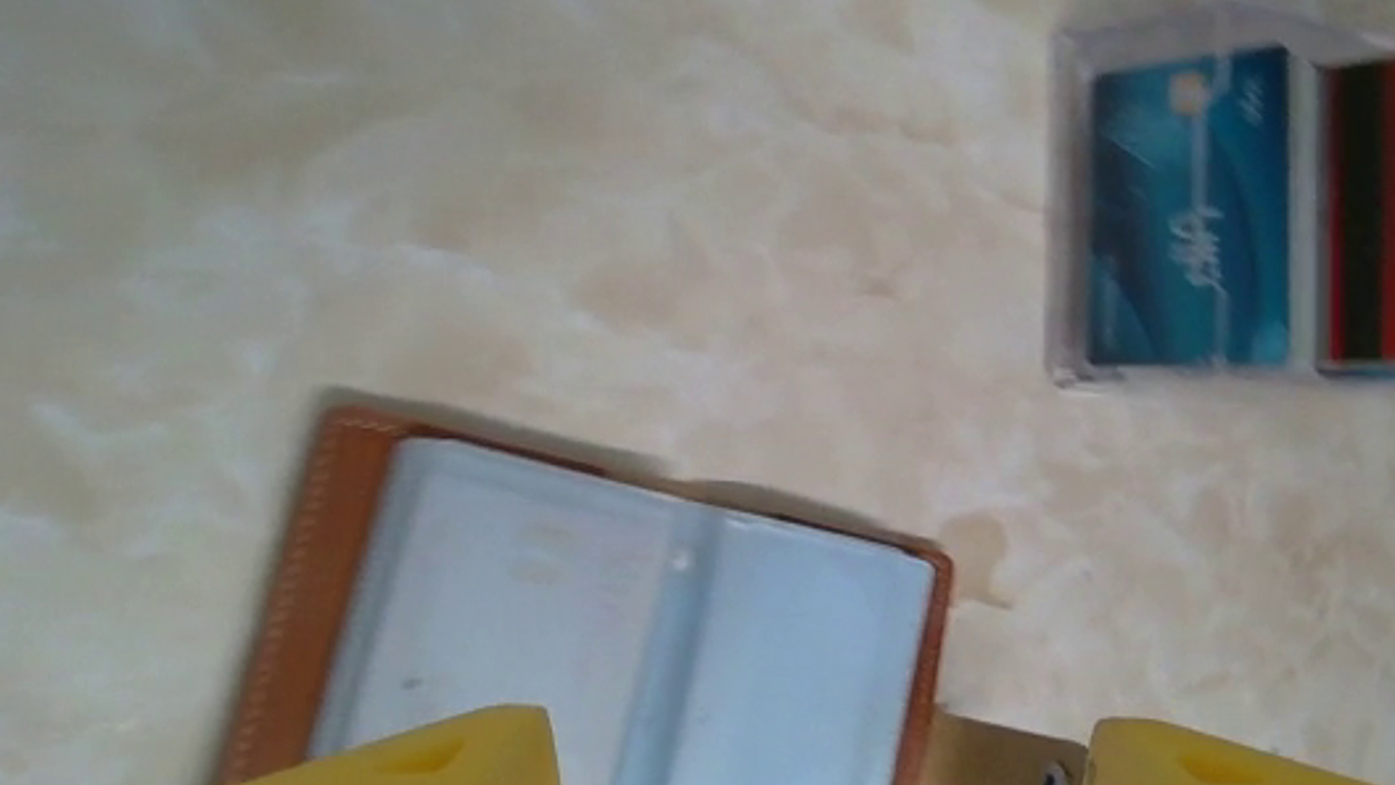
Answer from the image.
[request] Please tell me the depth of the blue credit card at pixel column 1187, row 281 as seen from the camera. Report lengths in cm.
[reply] about 28.3 cm
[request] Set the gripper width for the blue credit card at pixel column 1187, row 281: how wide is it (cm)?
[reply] about 5.3 cm
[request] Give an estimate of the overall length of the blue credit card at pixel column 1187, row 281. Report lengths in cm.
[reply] about 8.4 cm
